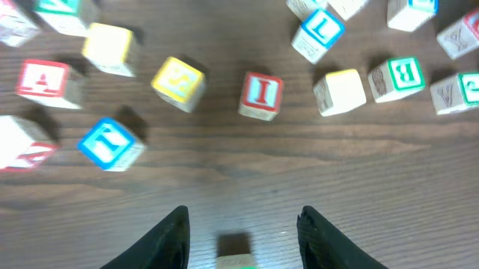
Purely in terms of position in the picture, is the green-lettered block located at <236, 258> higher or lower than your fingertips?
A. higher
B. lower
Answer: B. lower
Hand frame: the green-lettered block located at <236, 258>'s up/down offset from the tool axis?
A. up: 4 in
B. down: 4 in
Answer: B. down: 4 in
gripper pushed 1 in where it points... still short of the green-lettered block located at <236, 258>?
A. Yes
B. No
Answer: A. Yes
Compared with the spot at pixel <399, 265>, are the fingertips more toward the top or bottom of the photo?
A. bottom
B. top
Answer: B. top
